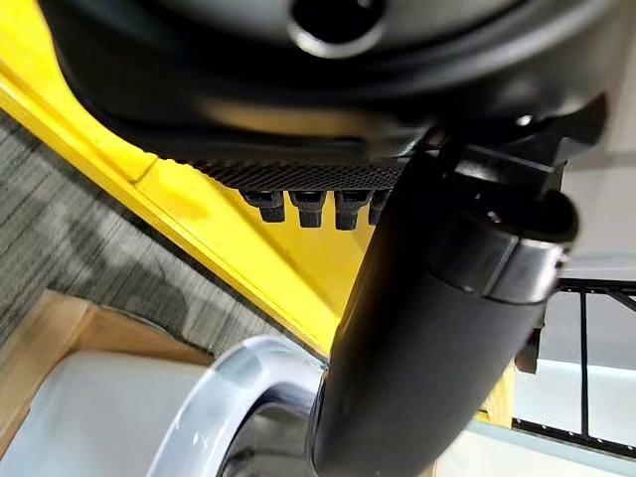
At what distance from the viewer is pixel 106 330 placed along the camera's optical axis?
1.320 feet

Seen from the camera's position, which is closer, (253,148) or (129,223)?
(253,148)

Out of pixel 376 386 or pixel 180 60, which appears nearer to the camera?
pixel 180 60

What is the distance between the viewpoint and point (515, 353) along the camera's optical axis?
0.07 metres

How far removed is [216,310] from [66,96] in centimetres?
52.4

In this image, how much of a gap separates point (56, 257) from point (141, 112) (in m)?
0.59

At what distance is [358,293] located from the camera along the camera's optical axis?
7.5 cm

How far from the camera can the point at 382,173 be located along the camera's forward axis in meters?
0.08

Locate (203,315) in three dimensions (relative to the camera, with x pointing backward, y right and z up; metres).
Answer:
(-0.707, -0.294, -0.142)

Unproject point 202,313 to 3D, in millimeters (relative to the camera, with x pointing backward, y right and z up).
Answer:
(-707, -296, -137)

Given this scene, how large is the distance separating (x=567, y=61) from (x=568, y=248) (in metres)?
0.03

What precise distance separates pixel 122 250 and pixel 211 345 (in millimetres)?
299

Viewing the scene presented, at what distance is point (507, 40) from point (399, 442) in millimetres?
88

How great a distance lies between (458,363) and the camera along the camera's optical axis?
0.213 feet

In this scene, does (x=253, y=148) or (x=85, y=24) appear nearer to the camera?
(x=85, y=24)

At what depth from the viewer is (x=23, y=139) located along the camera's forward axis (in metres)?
0.44

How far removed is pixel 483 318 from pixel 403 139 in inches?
1.48

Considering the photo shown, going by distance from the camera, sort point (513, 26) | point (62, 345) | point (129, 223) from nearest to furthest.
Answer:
point (513, 26), point (62, 345), point (129, 223)

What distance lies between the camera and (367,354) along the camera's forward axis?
0.07 metres

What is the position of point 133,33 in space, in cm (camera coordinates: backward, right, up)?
(-4.4, -2.9, 3.3)

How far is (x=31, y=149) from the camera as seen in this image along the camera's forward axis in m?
0.45

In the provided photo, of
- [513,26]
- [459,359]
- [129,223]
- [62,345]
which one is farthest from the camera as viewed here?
[129,223]

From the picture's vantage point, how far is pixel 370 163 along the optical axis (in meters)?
0.07
